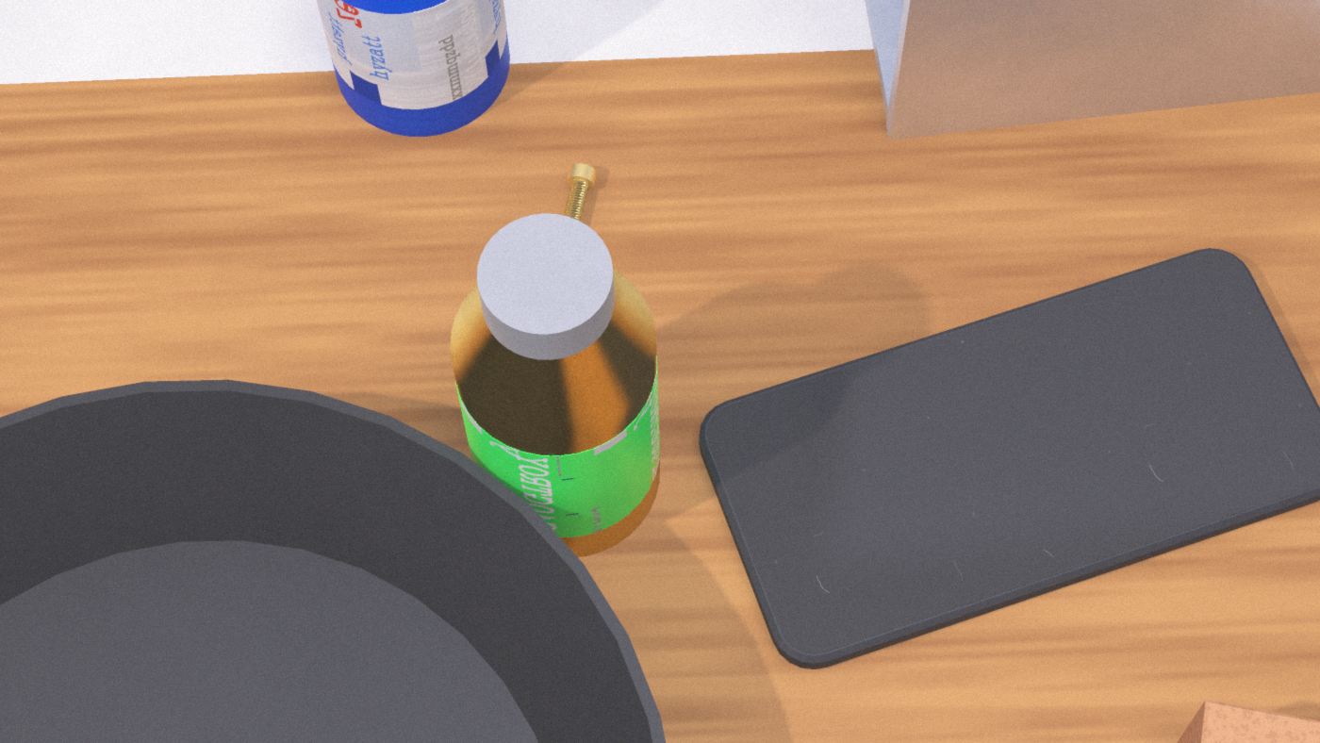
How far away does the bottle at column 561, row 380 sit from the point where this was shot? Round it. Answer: About 53 centimeters
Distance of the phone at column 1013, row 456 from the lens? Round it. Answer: About 61 centimeters
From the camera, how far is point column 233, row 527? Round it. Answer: About 61 centimeters
